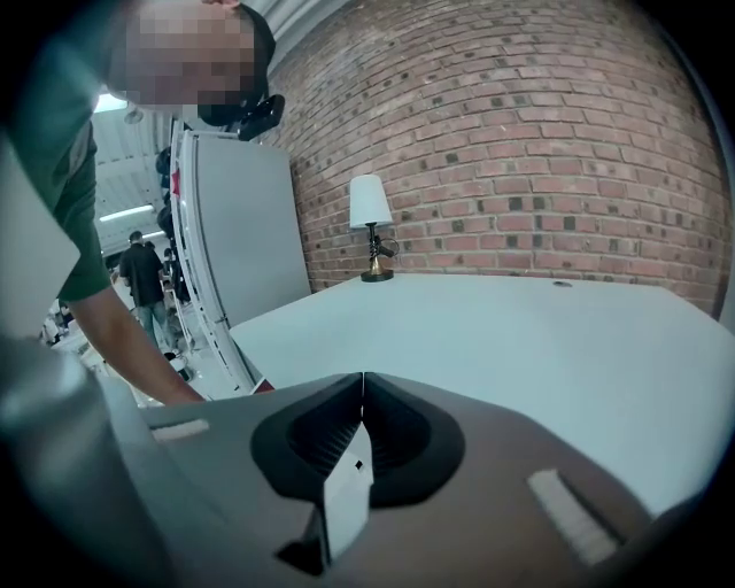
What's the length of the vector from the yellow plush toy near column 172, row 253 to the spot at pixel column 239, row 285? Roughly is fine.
No yellow plush toy in this image
Can you tell how far the small lamp is from the camera? Roughly is fine.
23 in
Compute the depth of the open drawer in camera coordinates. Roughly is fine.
Not in this picture
Is the spot at pixel column 511, row 387 set back farther from the camera than the spot at pixel column 432, row 284? Return a boolean.
False
Of the two, the spot at pixel column 489, row 209 and the spot at pixel column 233, row 178, which one is farther back?
The spot at pixel column 233, row 178
